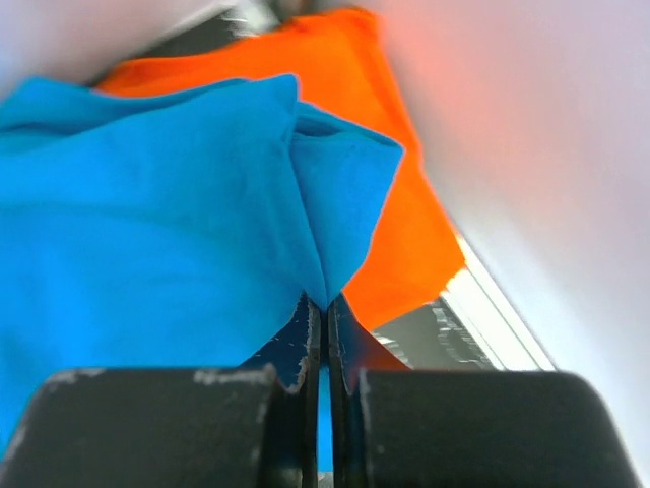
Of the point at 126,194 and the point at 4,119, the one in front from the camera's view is the point at 126,194.
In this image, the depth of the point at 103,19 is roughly 223 mm.
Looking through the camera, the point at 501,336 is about 313 mm away.
